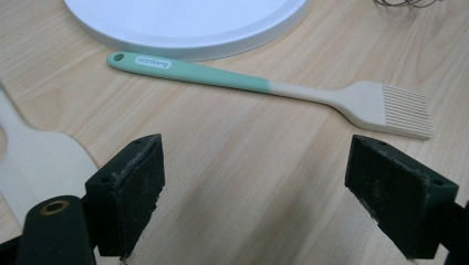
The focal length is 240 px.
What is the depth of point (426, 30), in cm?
18.1
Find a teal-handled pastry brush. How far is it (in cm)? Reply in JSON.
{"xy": [266, 88], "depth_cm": 14.7}
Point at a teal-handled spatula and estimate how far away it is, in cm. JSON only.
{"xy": [39, 160], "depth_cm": 13.0}
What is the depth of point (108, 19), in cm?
16.8
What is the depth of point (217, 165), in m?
0.130
